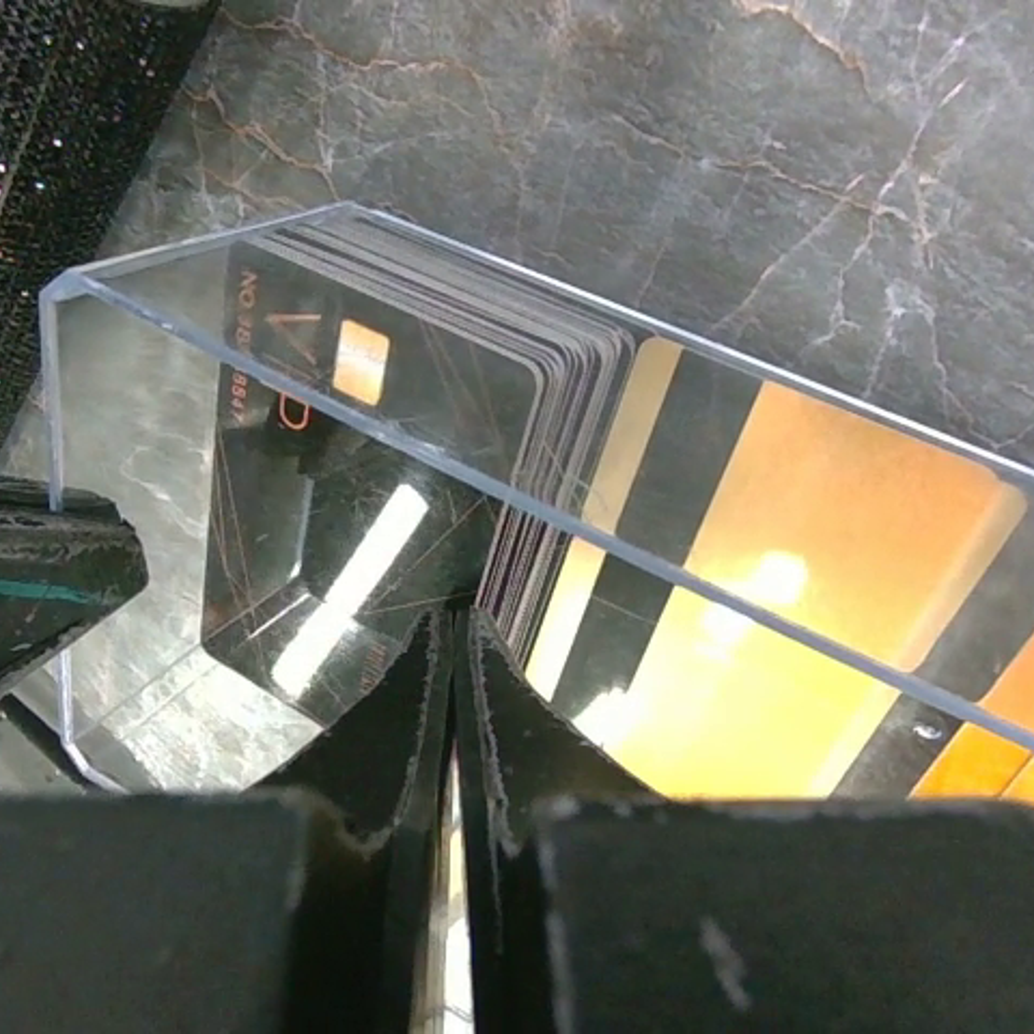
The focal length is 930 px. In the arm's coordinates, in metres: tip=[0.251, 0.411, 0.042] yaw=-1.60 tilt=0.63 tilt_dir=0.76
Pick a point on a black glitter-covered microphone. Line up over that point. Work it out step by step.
Black glitter-covered microphone: pixel (33, 80)
Where the gripper would land: (494, 587)
Offset right in the image: about -0.062 m
Offset up in the image: about 0.080 m
Image right, in the arm's axes = (cos(yaw), sin(yaw)) = (cos(-1.60), sin(-1.60)) = (-0.029, -1.000)
Image up, in the arm's axes = (-sin(yaw), cos(yaw)) = (1.000, -0.029)
Move = offset right * image right + offset up * image up = -0.062 * (-0.029, -1.000) + 0.080 * (1.000, -0.029) = (0.082, 0.060) m
Goal = tip + move = (0.251, 0.411) + (0.082, 0.060) = (0.333, 0.471) m
Length of the move = sqrt(0.082^2 + 0.060^2) = 0.102 m
Already lined up (within 0.02 m)? 0.102 >= 0.02, so no
